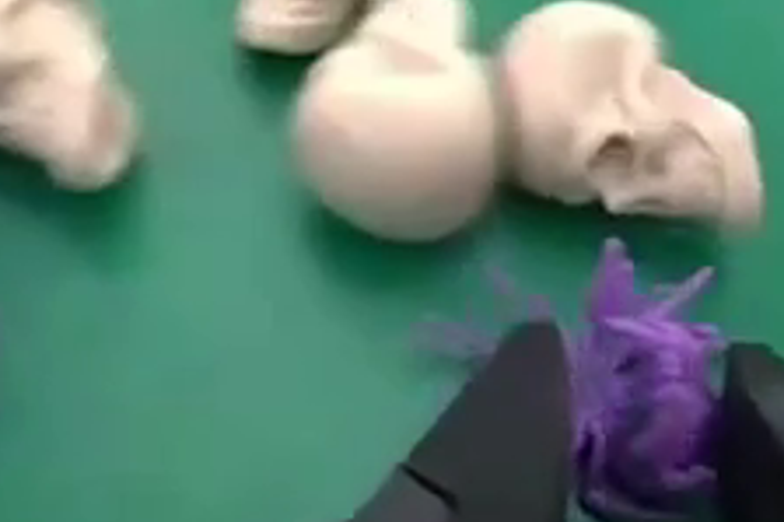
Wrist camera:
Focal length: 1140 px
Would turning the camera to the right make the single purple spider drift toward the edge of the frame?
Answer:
no
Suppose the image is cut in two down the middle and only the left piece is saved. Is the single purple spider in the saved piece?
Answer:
no
